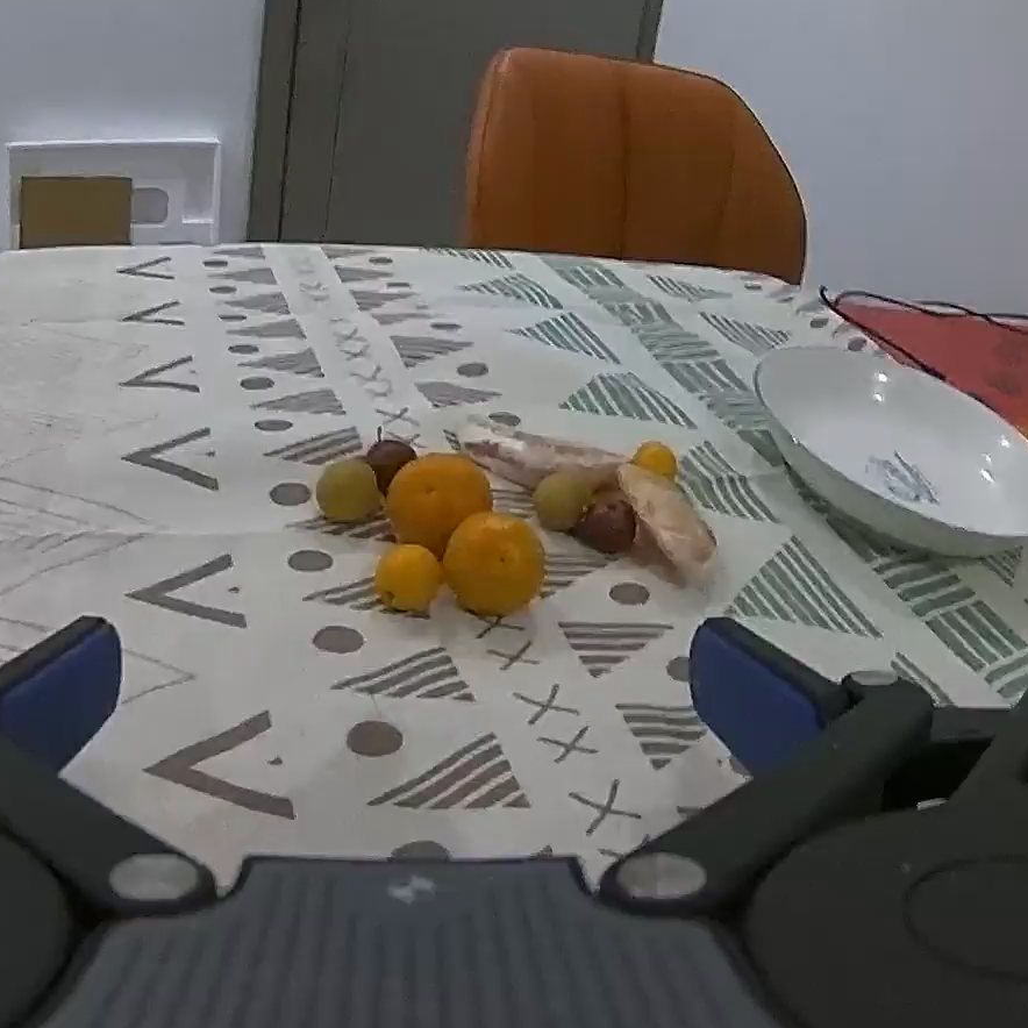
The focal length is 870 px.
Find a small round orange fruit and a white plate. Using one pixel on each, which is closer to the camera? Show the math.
Small round orange fruit: at (492, 558), depth ≈ 30.6 cm
White plate: at (886, 443), depth ≈ 46.8 cm
Compare the depths: 30.6 < 46.8
Closer to the camera: small round orange fruit
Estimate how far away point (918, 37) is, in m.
1.02
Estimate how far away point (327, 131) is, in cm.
170.6
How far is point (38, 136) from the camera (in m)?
1.56
